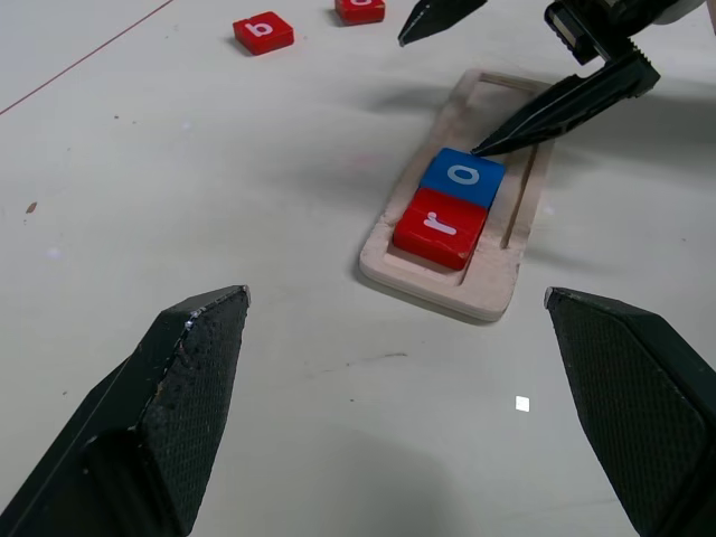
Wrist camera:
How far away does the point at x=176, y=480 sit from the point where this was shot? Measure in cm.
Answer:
6.5 centimetres
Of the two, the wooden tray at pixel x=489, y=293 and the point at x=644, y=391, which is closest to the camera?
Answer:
the point at x=644, y=391
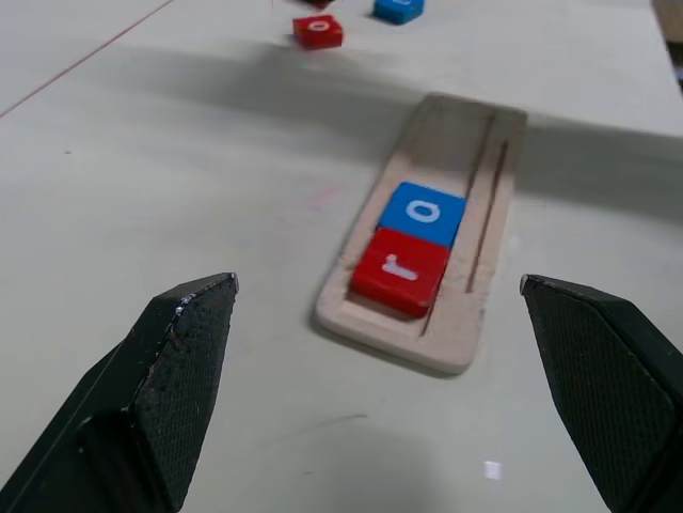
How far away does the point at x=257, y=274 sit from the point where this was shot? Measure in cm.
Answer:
17.3 centimetres
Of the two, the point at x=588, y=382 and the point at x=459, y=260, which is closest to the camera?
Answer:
the point at x=588, y=382
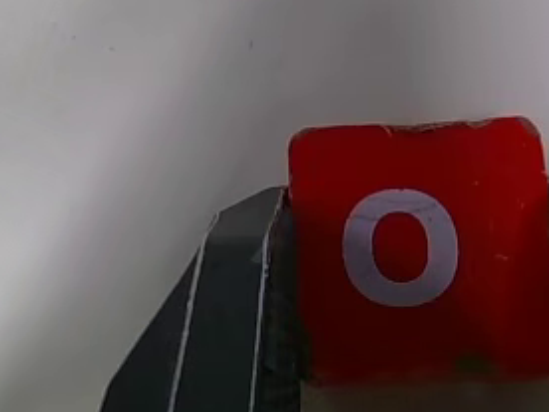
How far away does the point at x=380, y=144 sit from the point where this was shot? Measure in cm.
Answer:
9.7 centimetres
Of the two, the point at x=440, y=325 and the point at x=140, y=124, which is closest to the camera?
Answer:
the point at x=440, y=325
